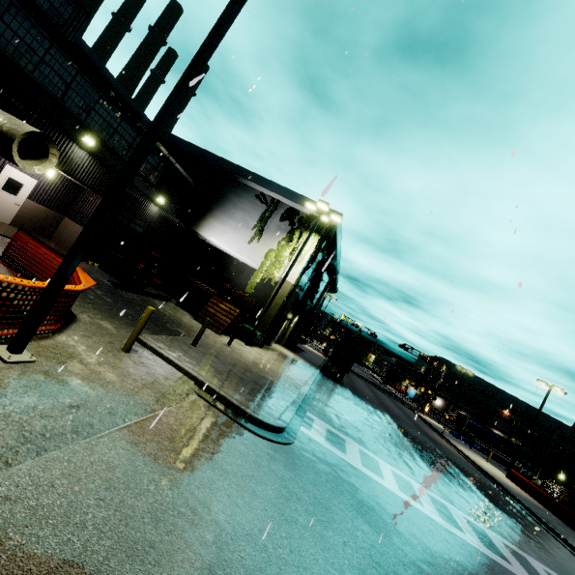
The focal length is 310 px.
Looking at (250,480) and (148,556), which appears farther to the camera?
(250,480)

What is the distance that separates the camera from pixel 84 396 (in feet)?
17.6

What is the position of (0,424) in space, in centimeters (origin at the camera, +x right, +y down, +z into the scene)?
(-362, 173, 384)

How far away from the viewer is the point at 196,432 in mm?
6551

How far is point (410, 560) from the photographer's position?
21.2 feet

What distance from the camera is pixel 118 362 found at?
24.1 ft

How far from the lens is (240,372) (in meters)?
12.1

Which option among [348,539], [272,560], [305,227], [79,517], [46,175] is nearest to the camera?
[79,517]

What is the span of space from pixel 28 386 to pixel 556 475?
5128 centimetres

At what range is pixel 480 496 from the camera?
53.9 ft

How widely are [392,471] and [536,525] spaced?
42.4ft

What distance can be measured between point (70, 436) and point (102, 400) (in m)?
1.15

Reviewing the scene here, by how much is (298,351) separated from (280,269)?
15610 millimetres

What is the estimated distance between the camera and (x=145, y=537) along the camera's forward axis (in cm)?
363

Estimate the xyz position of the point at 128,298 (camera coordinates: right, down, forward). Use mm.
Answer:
(-7404, 503, 14257)

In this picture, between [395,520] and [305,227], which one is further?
[305,227]

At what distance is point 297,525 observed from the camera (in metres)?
5.46

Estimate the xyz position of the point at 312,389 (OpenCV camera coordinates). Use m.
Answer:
(1.48, 6.09, 18.33)

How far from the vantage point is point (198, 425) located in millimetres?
6875

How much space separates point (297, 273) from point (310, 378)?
714cm

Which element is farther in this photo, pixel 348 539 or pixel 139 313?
pixel 139 313

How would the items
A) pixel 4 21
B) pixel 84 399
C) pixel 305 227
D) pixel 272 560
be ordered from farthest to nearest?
pixel 305 227 > pixel 4 21 > pixel 84 399 > pixel 272 560

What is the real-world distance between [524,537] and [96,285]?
2127 cm
